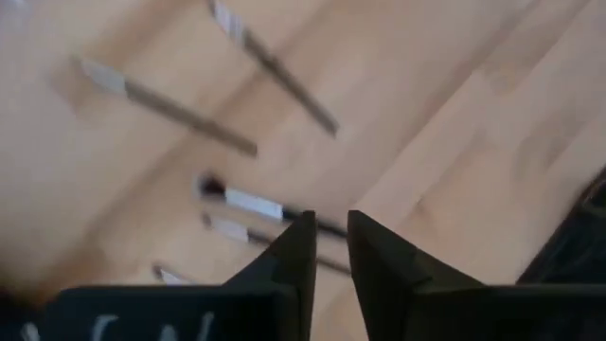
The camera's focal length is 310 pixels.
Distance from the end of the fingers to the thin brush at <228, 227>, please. 0.152 m, roughly.
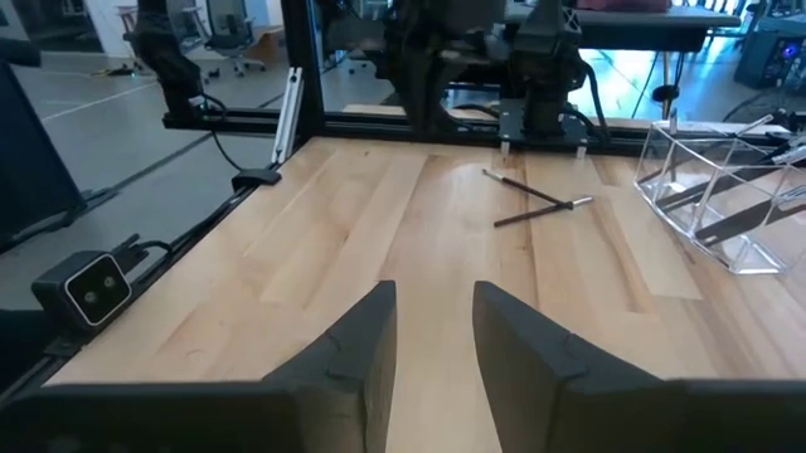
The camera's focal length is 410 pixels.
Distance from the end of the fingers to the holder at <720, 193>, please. 0.407 m, roughly.
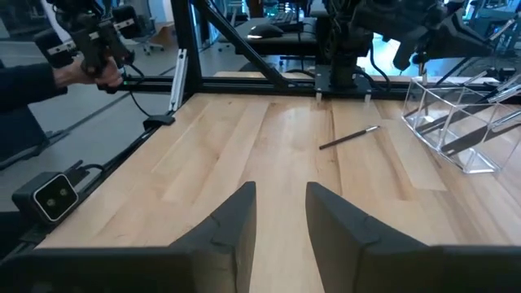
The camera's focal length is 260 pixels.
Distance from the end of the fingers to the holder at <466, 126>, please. 0.398 m, roughly.
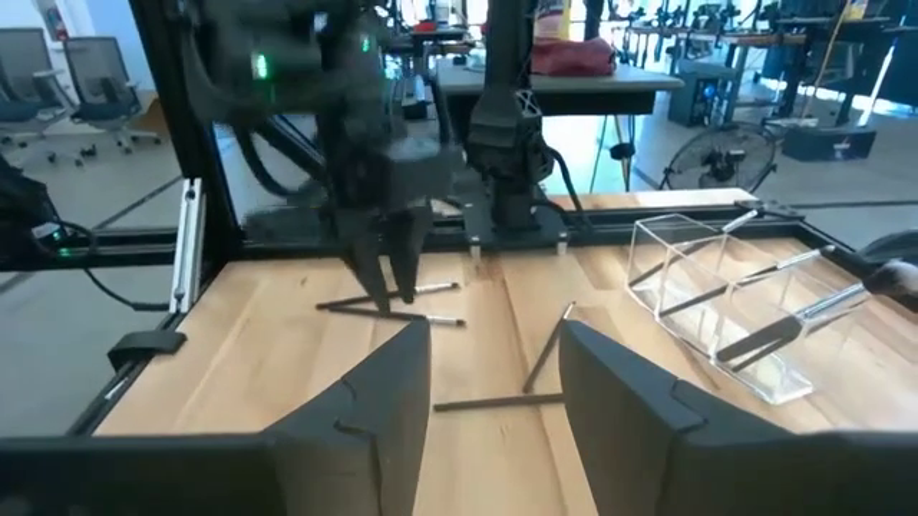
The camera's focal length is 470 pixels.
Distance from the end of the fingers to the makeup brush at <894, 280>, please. 0.329 m, roughly.
